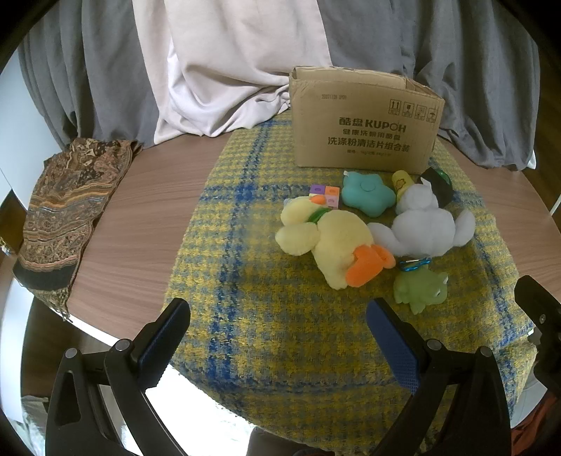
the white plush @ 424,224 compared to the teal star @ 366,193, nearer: The white plush
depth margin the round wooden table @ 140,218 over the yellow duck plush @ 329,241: 6.0in
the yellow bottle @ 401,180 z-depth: 10.5in
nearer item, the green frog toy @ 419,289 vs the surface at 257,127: The green frog toy @ 419,289
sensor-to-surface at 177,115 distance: 18.1in
